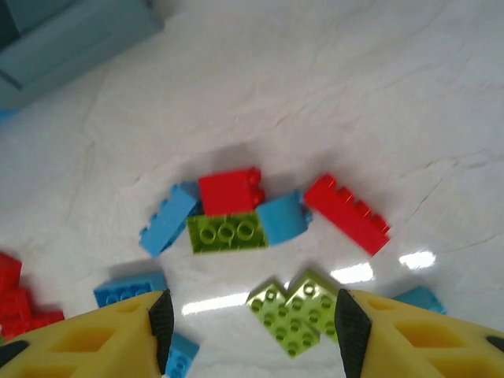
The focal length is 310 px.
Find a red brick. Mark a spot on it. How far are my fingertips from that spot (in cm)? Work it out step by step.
Where the fingertips would meet: pixel (253, 306), depth: about 9.3 cm
Red brick: pixel (346, 213), depth: about 21.0 cm
Ahead = object depth - fingertip depth = 21.0 - 9.3 = 11.7 cm
Right of the fingertips: about 6.6 cm
Down from the fingertips: about -1.9 cm
Total distance = sqrt(ahead^2 + right^2 + down^2) = sqrt(11.7^2 + 6.6^2 + (-1.9)^2) = 13.6 cm
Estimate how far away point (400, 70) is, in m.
0.217
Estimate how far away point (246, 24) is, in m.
0.236
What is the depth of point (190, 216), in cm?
24.7
